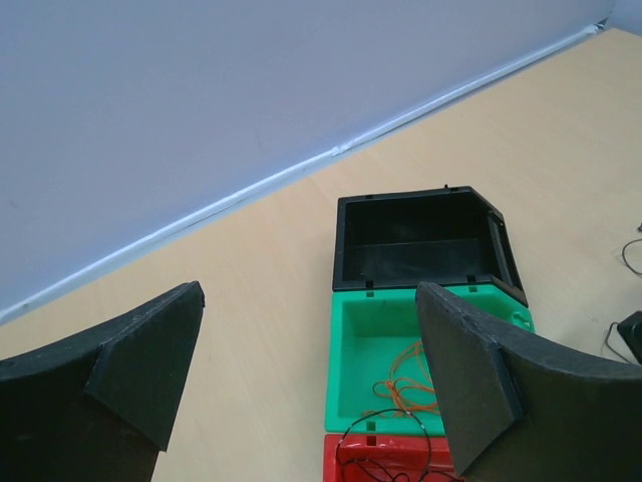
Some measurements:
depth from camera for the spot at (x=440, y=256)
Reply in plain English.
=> I'd estimate 44.7 centimetres.
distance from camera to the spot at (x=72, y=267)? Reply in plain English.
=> Somewhere near 54.6 centimetres.
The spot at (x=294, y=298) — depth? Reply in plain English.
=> Approximately 45.2 centimetres.
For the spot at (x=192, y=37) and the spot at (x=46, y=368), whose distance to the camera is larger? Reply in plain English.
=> The spot at (x=192, y=37) is deeper.
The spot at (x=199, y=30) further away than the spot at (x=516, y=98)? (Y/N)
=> N
